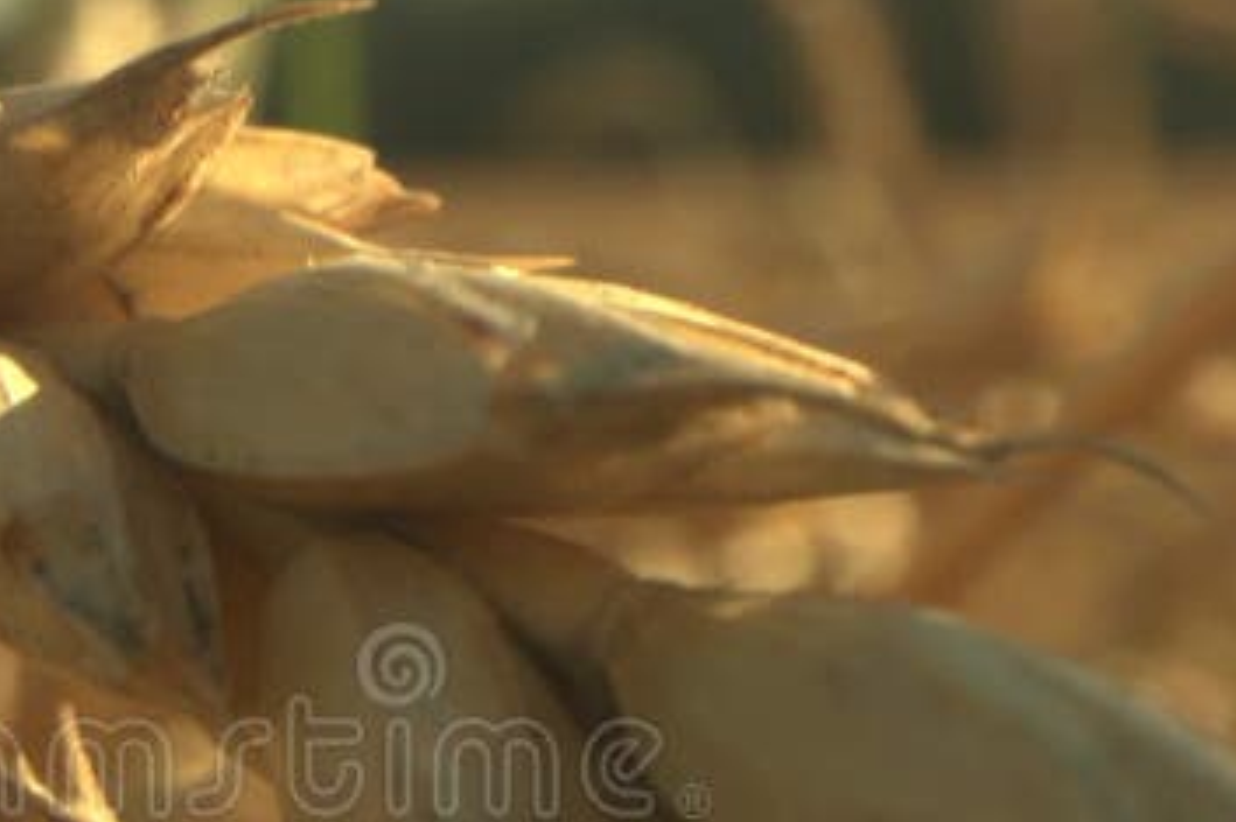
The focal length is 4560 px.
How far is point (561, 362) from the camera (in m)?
0.06
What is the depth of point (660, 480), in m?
0.06
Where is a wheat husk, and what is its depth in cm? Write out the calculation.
Pixel: (509, 397)
Opposite edges: (124, 369), (957, 438)
Span in the image = √((957 − 124)² + (438 − 369)²) = 836 px
Real span ≈ 1.1 cm
Depth = focal length × real span / span in the image = 4560 × 1.1 / 836 = 6.0 cm
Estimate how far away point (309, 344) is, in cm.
6.2
